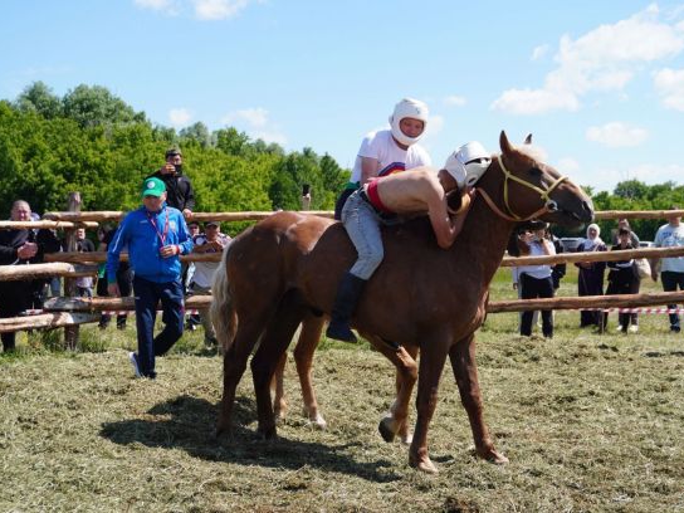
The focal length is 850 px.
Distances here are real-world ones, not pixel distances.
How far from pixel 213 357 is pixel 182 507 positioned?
4.80m

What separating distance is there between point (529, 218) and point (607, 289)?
380 inches

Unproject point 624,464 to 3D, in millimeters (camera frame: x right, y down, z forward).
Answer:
(1972, 1454, 5858)

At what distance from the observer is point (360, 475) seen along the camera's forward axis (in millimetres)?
5811

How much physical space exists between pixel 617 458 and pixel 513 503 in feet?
4.45

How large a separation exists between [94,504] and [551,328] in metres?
8.77

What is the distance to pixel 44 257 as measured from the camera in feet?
33.1

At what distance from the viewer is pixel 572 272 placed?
134ft

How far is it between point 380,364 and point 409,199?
12.3 feet

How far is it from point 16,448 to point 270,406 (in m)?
1.95

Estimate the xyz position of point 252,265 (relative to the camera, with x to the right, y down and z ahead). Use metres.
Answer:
(-0.73, 0.08, 6.93)

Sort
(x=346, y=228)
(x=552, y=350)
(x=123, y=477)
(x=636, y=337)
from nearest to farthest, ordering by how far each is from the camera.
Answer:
(x=123, y=477) < (x=346, y=228) < (x=552, y=350) < (x=636, y=337)

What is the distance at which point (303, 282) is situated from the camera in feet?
21.9

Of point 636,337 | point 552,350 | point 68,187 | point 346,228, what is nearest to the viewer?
point 346,228

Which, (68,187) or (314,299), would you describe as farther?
(68,187)

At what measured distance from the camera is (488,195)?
20.4 feet

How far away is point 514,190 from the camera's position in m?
6.05

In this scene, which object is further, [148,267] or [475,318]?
[148,267]

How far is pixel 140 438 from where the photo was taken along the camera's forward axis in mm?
6470

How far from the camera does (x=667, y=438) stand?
6.75m

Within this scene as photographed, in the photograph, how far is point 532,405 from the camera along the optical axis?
8020mm

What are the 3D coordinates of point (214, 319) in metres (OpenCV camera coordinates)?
(-1.11, 0.56, 7.44)
